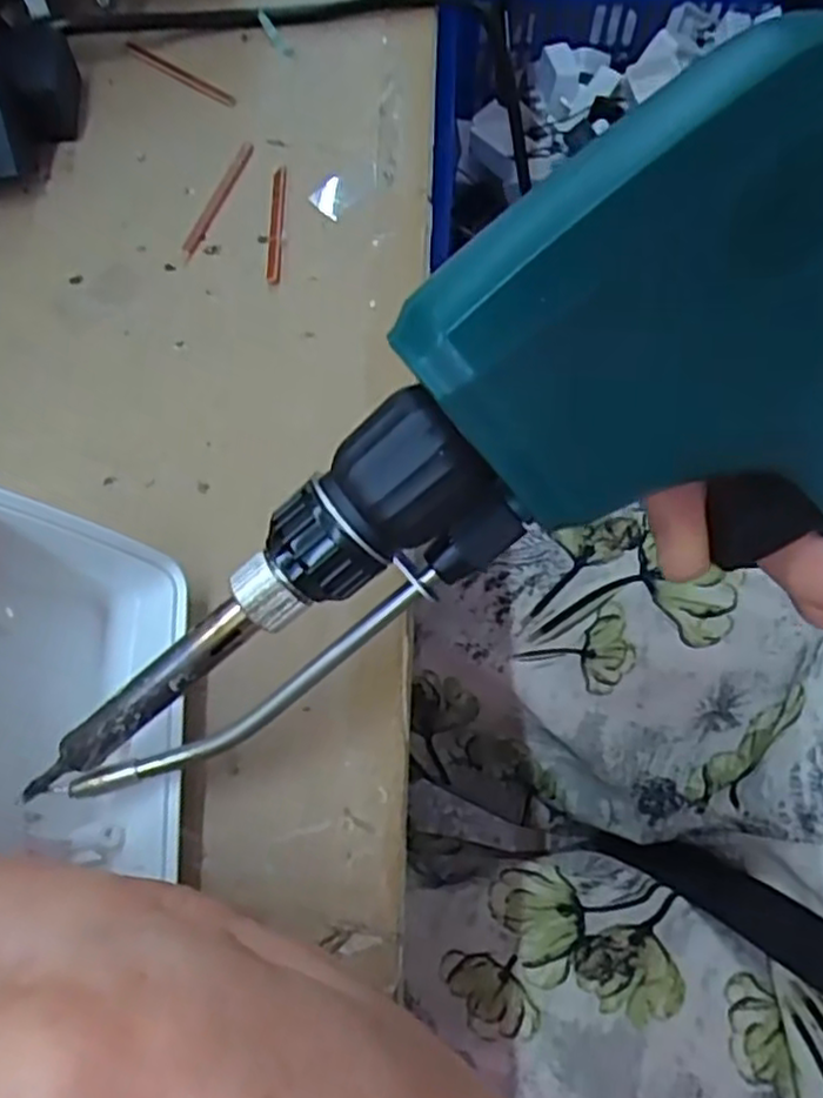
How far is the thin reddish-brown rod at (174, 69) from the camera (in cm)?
26.3
